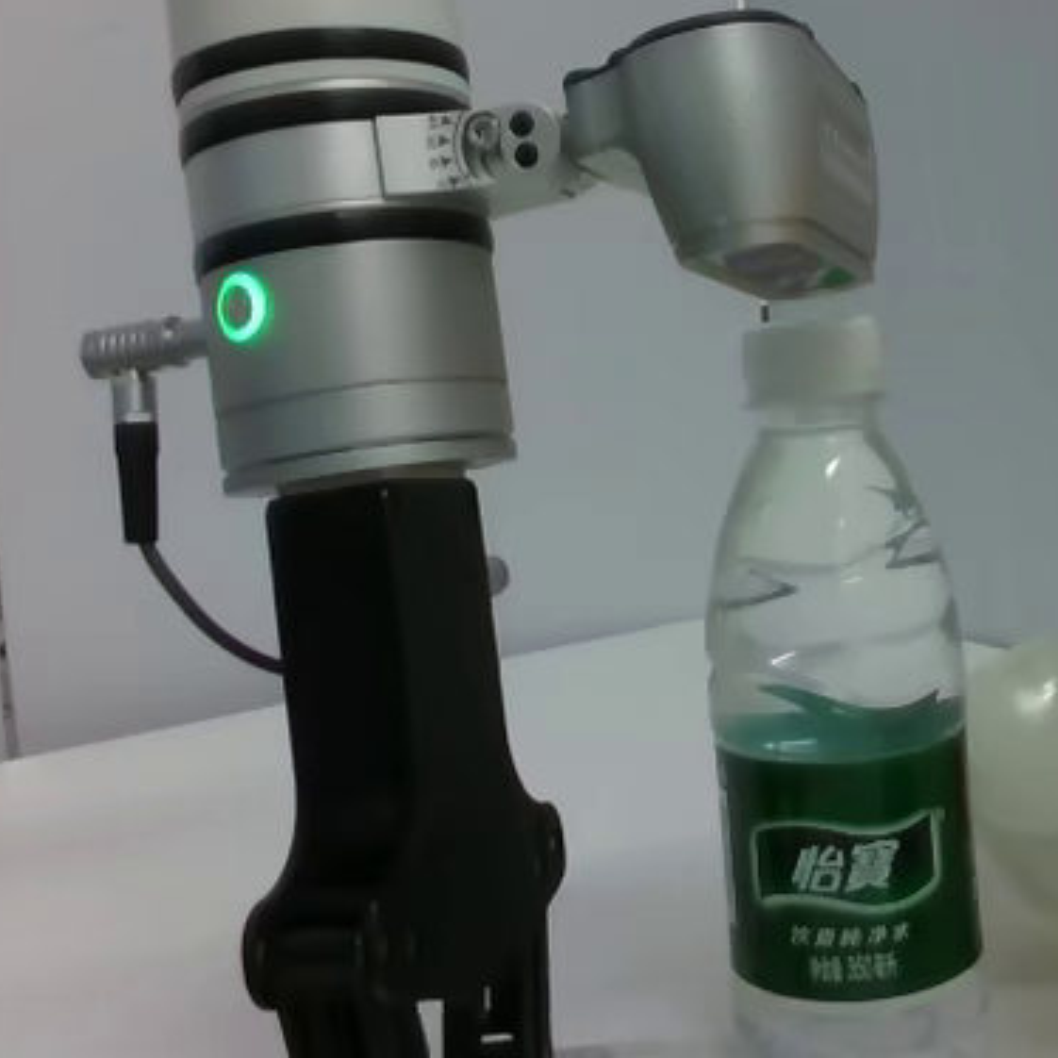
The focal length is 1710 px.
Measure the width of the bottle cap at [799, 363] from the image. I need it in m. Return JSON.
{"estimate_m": 0.017}

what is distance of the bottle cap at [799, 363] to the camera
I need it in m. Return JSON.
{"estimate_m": 0.384}

